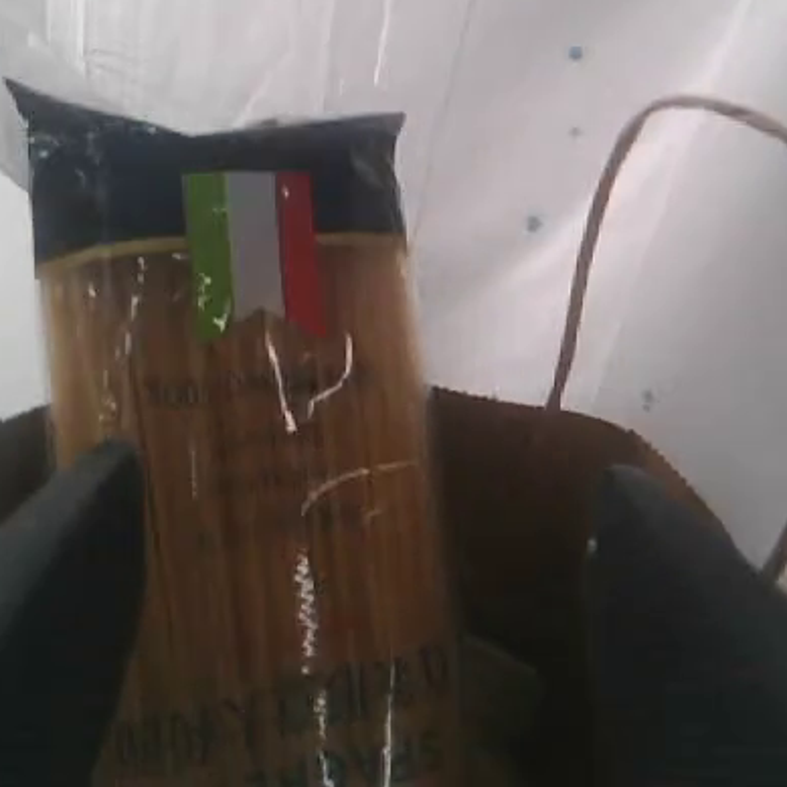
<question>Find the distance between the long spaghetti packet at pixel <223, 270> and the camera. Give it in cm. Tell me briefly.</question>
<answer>Estimated at 20.1cm.</answer>
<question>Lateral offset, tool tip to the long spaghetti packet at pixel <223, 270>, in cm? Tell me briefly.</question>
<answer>I'd say 2.8cm to the left.</answer>
